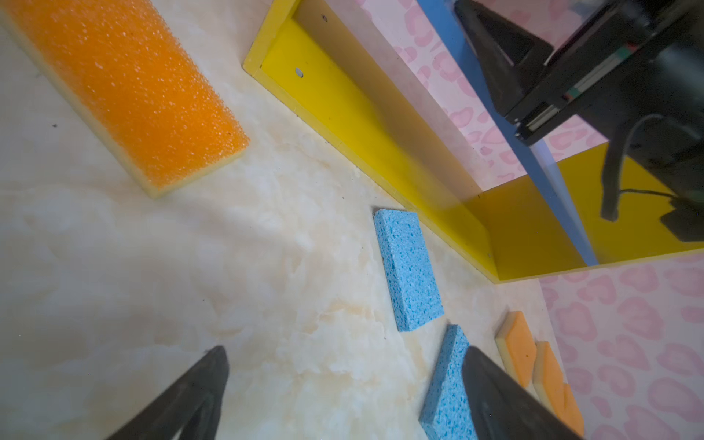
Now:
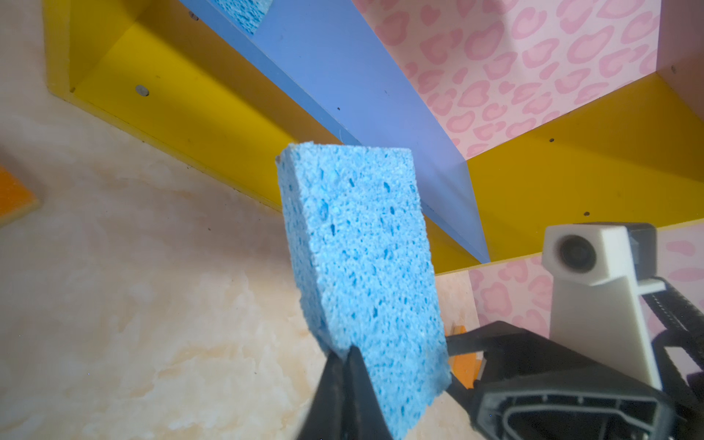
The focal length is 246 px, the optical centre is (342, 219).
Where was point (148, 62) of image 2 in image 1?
[300, 51]
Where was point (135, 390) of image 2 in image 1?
[306, 327]
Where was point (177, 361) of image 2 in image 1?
[331, 309]
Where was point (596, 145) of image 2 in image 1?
out of view
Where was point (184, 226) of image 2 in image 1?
[327, 191]
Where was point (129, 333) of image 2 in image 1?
[299, 274]
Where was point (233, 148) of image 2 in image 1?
[358, 130]
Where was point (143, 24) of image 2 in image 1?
[295, 21]
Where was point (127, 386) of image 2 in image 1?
[300, 321]
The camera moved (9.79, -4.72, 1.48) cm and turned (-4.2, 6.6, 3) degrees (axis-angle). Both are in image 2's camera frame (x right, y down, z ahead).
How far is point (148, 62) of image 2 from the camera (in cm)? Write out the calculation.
Match in image 1: (300, 51)
Lens distortion: small, but non-square pixels can throw off triangulation
Depth by eye ≈ 23.0 cm
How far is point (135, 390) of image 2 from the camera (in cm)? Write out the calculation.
Match in image 1: (306, 327)
Lens distortion: small, but non-square pixels can throw off triangulation
Depth by eye ≈ 16.9 cm
